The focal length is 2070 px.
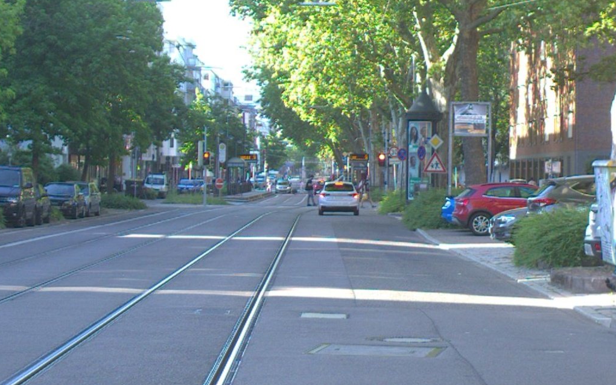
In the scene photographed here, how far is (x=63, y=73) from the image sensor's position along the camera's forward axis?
77700 mm

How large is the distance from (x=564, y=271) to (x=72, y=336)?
15.9 m

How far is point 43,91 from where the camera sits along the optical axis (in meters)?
76.6

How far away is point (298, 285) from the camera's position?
28734 millimetres

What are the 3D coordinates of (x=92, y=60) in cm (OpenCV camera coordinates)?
(-803, -488, 7726)

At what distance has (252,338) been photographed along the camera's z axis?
20.0 m

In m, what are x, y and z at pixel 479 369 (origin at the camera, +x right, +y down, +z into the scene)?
(1.36, 1.39, 16.42)

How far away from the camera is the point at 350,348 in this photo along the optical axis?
18.5m

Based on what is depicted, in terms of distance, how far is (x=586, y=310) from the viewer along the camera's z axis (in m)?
25.4

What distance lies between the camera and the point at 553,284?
3099cm

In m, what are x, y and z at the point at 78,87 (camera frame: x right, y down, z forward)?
(-8.59, -3.93, 77.69)

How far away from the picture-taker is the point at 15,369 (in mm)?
16051

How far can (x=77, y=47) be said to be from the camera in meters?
78.3
